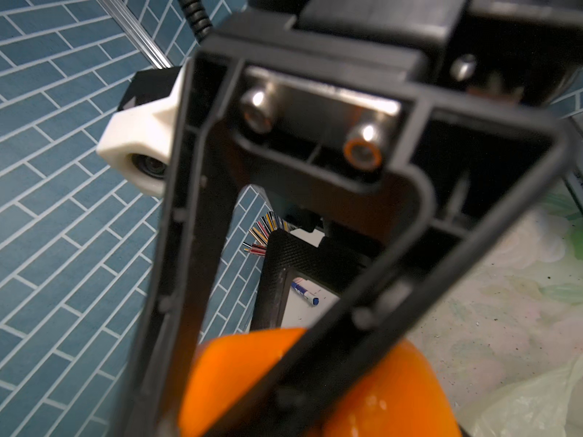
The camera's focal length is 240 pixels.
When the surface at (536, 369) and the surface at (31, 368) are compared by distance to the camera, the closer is the surface at (536, 369).
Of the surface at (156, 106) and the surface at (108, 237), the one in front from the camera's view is the surface at (156, 106).
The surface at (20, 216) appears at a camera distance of 45.2 centimeters.
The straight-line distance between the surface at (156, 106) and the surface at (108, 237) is 56.4 centimeters.
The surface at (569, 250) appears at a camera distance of 34.4 centimeters.
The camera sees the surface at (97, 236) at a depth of 52.3 centimeters.
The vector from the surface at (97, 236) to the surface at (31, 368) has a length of 23.3 centimeters.
